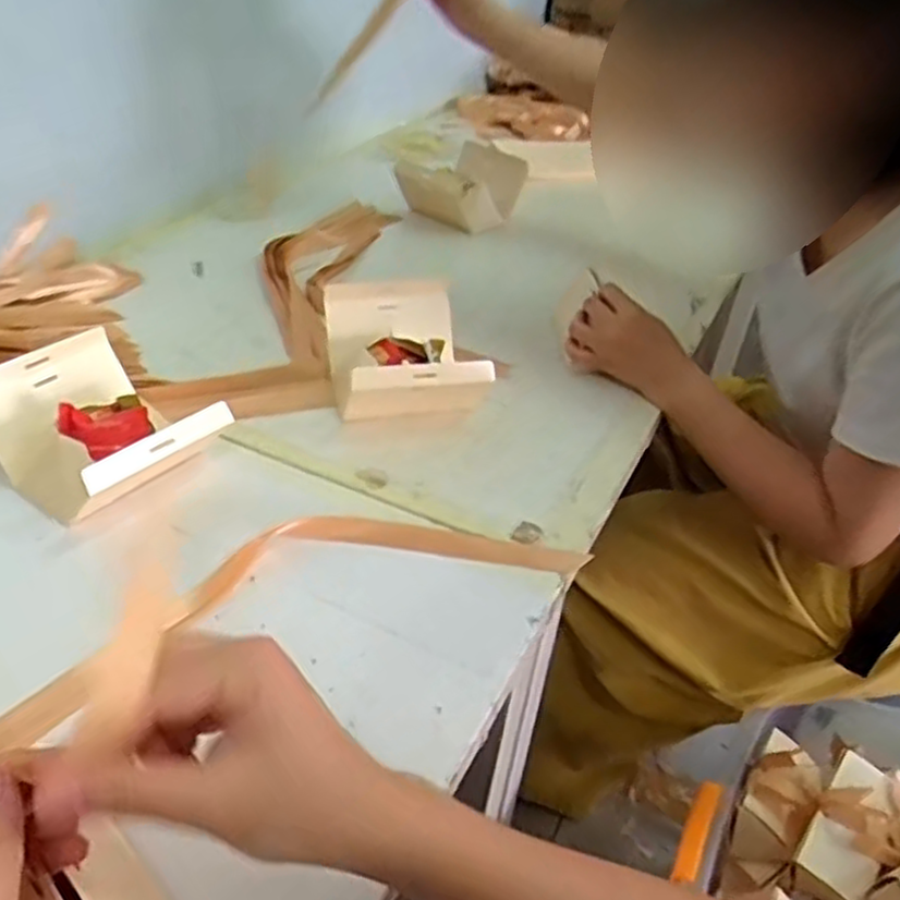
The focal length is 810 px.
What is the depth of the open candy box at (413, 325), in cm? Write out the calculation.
Endpoints: (328, 363), (493, 363)
Physical size ≈ 16.0 cm
Apparent size = 493 − 328 = 165 px
Distance from the camera = focal length × physical size / apparent size = 810 × 16.0 / 165 = 78.5 cm
